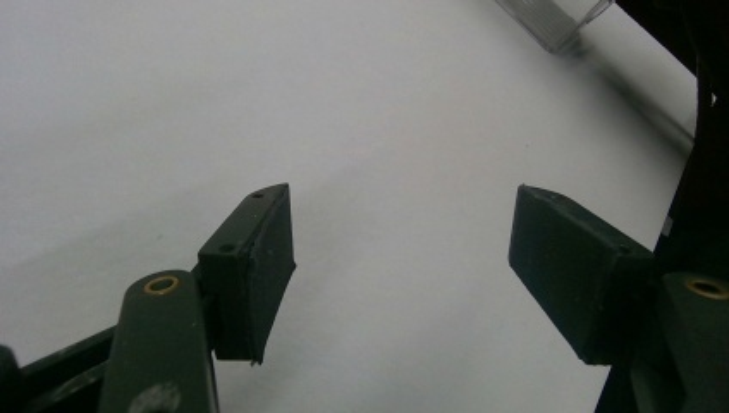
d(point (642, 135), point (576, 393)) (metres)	0.26
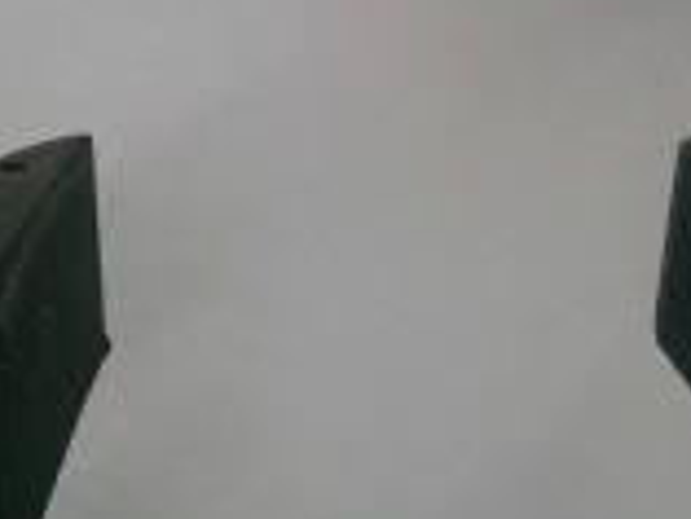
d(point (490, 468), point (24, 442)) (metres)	0.13
